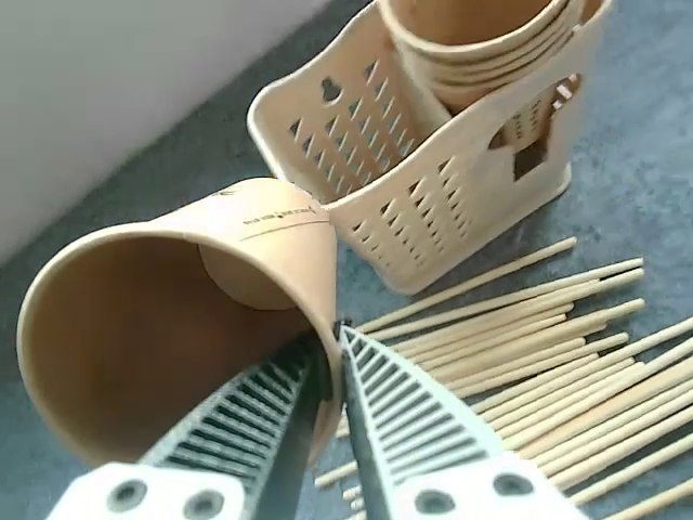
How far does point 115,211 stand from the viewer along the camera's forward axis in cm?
46.1

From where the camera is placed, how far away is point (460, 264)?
33.1 cm

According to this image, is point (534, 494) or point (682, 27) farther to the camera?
point (682, 27)

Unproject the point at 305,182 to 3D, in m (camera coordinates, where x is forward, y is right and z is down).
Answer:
(0.252, -0.021, -0.040)

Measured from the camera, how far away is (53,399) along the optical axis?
123 mm

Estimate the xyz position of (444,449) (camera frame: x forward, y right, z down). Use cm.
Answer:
(8.7, 1.7, 3.4)

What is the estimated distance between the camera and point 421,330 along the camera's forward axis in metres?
0.329

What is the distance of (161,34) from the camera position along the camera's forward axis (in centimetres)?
39.6

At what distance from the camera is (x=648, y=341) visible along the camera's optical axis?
280mm

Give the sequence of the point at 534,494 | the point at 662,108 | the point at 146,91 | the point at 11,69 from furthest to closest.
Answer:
the point at 146,91, the point at 11,69, the point at 662,108, the point at 534,494

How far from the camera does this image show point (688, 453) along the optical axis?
26.3 centimetres

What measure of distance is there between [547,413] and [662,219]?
13.7cm

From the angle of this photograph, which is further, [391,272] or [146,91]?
[146,91]

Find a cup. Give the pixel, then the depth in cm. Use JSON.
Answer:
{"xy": [162, 325], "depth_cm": 16.2}

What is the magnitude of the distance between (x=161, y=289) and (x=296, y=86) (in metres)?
0.113

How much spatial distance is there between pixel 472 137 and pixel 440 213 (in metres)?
0.056

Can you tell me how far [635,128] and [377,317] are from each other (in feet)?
0.686

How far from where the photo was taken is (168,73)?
427 mm
